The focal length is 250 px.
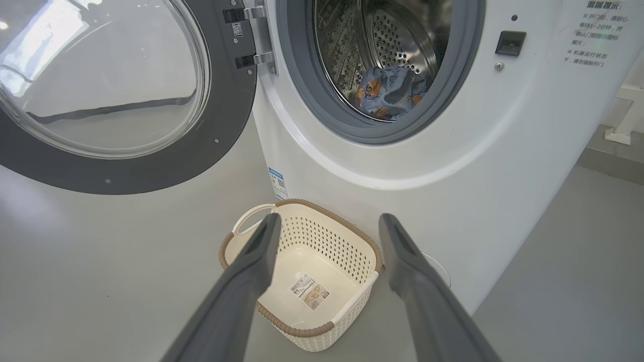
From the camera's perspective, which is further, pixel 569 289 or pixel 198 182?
pixel 198 182

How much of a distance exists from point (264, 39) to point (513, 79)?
388 millimetres

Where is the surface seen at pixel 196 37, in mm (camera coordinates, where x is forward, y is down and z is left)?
(373, -218, 188)

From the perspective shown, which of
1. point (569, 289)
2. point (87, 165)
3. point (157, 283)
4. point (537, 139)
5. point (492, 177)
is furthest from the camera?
point (157, 283)

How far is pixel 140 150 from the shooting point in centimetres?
41.4

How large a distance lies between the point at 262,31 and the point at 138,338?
62.5cm

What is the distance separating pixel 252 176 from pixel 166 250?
13.22 inches

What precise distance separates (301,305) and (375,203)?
0.821 ft

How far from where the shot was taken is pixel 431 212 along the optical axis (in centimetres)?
36.3

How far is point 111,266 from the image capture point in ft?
2.011

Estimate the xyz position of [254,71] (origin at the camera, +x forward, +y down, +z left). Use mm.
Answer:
(460, -202, 121)

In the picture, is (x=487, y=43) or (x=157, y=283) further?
(x=157, y=283)

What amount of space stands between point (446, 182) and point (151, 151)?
0.471m

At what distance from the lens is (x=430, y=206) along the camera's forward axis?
0.359 m

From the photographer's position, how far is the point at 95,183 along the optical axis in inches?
16.07

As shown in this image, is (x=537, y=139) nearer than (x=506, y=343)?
Yes

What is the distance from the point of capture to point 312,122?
48.6cm

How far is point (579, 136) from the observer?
0.668 ft

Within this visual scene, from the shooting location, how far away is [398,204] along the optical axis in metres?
0.403

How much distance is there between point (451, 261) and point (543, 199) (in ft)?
0.574

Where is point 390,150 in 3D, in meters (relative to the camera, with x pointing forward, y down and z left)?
(0.385, -0.046, -0.110)

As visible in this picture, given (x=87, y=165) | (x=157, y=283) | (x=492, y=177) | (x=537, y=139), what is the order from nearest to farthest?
1. (x=537, y=139)
2. (x=492, y=177)
3. (x=87, y=165)
4. (x=157, y=283)

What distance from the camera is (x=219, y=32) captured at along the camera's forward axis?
394 millimetres
